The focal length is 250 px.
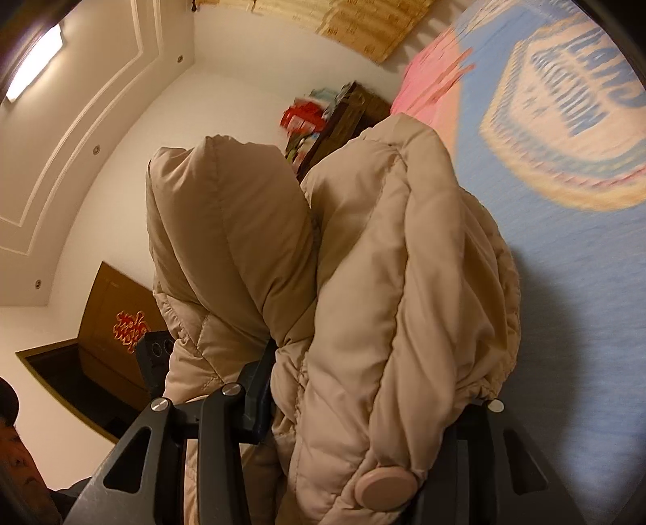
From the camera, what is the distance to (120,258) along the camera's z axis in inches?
56.06

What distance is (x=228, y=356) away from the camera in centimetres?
10.7

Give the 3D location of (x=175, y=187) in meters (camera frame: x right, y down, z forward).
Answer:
(-0.057, -0.034, 0.078)

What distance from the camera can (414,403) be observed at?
0.052 m

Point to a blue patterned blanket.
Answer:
(565, 162)

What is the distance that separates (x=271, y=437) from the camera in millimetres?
77

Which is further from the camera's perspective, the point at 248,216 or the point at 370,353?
the point at 248,216

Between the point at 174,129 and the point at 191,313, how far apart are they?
2418mm

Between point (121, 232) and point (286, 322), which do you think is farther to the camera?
point (121, 232)

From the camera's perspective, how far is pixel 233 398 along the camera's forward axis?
7.6 cm

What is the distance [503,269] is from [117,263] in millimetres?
2133

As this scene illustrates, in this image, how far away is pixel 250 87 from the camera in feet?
6.297

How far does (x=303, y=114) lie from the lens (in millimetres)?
1781

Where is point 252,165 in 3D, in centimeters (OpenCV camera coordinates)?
(-2.8, -4.3, 8.7)

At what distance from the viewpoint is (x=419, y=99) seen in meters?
0.462

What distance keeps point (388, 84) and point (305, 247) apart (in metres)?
2.174

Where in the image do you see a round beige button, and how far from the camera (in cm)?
[384, 487], 4.8 cm

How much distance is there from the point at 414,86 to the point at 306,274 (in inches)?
32.88

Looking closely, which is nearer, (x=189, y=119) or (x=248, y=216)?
(x=248, y=216)
